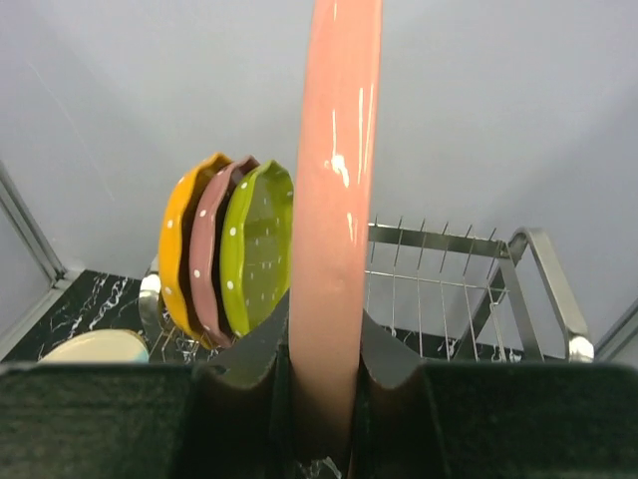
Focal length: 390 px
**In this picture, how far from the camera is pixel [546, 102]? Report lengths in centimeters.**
48.2 centimeters.

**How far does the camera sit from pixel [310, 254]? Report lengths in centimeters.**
8.2 centimeters.

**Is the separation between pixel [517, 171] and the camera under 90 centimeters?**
Yep.

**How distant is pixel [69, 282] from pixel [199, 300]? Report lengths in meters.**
0.760 meters.

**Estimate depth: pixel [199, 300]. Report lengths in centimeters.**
32.0 centimeters.

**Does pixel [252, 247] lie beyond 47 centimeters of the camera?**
Nope.

